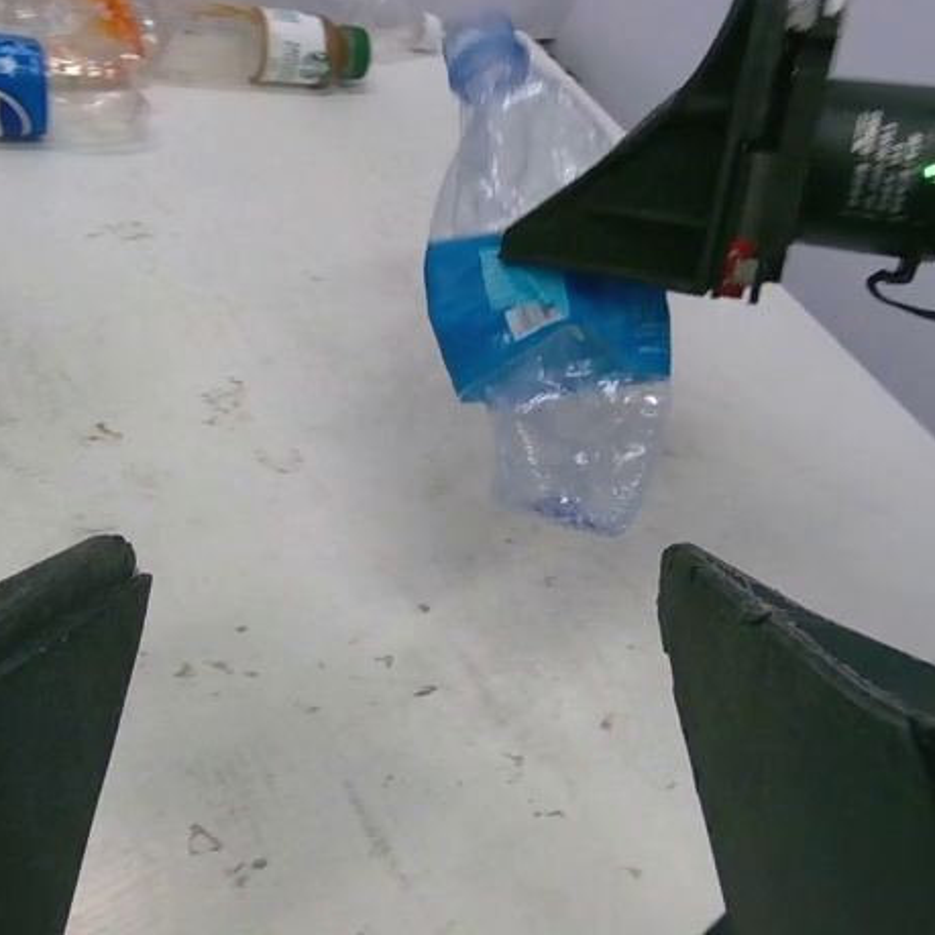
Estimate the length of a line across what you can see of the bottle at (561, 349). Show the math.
True span ≈ 21.1 cm
Edge pixels: (452, 23), (621, 529)
Apparent span = √((621 - 452)² + (529 - 23)²) = 533 px
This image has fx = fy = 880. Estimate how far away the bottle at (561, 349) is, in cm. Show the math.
Distance = focal length · true span / apparent span = 880 · 21.1 / 533 = 34.8 cm
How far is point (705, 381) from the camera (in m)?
0.65
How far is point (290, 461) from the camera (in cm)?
48.0
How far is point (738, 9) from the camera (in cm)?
27.6
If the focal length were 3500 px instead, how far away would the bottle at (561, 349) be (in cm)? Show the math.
Distance = focal length · true span / apparent span = 3500 · 21.1 / 533 = 138.6 cm
